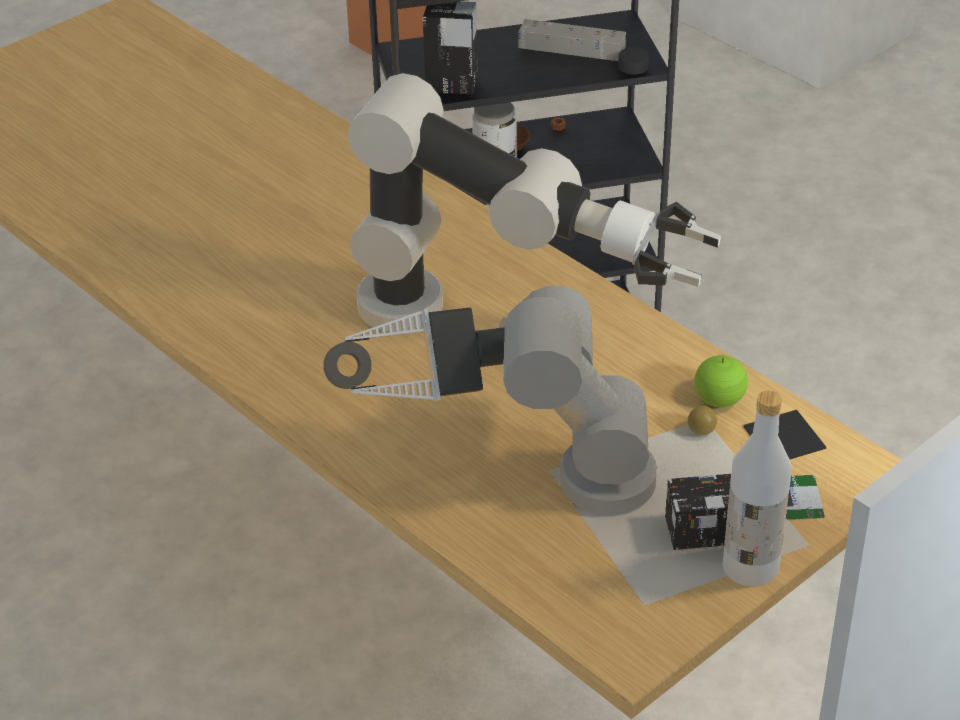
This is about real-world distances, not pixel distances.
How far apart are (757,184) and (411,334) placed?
1725mm

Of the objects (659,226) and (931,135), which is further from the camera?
(931,135)

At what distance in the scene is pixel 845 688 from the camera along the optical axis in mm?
2018

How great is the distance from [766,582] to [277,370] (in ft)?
2.70

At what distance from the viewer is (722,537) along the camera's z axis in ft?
8.43

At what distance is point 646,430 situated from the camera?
2594mm

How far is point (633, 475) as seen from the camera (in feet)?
8.50

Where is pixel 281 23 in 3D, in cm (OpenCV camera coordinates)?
(-52.9, -89.6, 504.0)

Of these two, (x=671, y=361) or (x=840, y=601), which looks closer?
(x=840, y=601)

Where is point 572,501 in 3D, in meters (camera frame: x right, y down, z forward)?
(0.129, 0.197, 2.642)

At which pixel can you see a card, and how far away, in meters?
(804,499), 2.645 meters

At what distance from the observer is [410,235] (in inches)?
111.71

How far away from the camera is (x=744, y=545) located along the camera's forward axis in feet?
8.13

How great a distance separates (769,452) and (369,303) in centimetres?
79.6

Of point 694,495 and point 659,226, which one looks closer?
point 694,495

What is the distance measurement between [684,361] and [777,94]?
202.2cm

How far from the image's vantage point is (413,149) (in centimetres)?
270.7

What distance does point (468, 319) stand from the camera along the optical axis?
2584mm

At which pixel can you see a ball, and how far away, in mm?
(702, 420), 2721 mm
